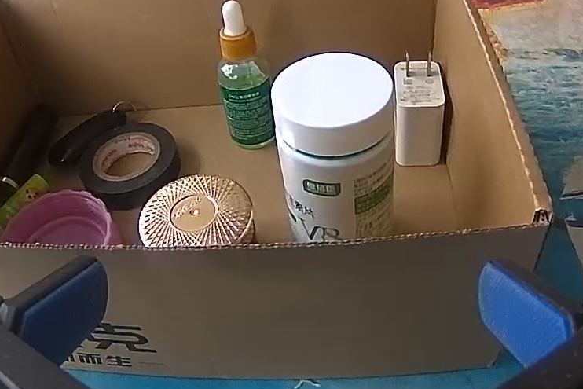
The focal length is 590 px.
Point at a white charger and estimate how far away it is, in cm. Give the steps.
Position in the image: (419, 115)
Endpoints: (419, 60), (421, 166)
Size in the image = √((421 - 419)² + (166 - 60)²) = 106 px
Actual size ≈ 6.6 cm
Distance = focal length · actual size / size in the image = 590 · 6.6 / 106 = 36.7 cm
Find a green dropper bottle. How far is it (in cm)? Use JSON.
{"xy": [244, 89], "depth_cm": 36.2}
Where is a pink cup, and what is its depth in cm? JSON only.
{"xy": [58, 218], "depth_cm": 34.9}
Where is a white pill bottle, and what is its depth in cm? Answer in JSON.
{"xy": [335, 148], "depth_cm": 24.5}
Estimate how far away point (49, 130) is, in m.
0.424
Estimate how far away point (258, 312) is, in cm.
21.7
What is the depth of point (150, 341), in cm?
24.0
